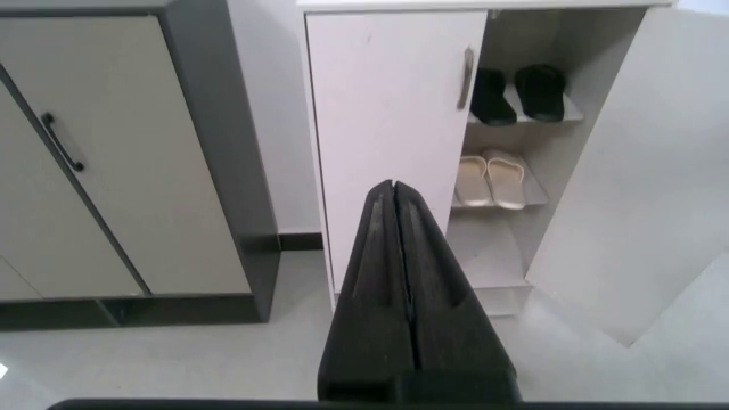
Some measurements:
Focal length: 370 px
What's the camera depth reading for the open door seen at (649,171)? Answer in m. 0.584
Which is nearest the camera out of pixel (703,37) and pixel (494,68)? pixel (703,37)
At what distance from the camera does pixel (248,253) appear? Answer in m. 0.818
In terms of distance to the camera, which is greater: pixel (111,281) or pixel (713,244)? pixel (111,281)
